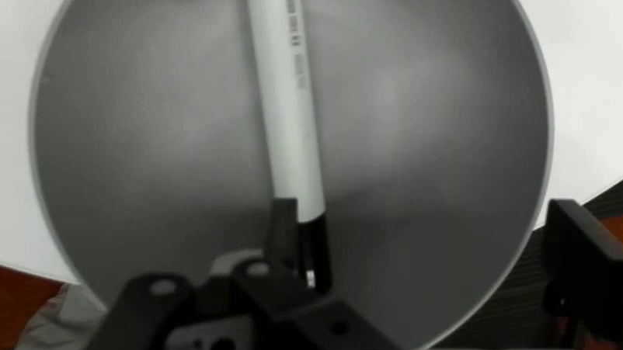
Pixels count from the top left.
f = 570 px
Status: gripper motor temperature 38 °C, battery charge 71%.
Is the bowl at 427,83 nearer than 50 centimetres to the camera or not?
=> Yes.
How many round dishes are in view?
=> Just one
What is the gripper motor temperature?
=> The gripper motor temperature is 38 °C.
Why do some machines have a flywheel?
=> A flywheel stores rotational energy, which helps keep the machine's speed steady.
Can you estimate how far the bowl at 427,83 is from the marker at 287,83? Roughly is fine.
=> 6 centimetres.
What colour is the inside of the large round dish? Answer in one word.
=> Grey
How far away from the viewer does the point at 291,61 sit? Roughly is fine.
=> 21 centimetres.
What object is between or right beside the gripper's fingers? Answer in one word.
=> Marker
